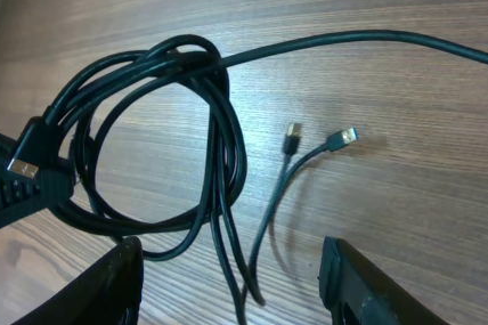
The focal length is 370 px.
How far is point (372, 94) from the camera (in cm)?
35.7
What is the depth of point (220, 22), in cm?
48.3
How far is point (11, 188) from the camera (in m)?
0.181
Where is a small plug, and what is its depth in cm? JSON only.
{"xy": [346, 137], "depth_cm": 35.9}
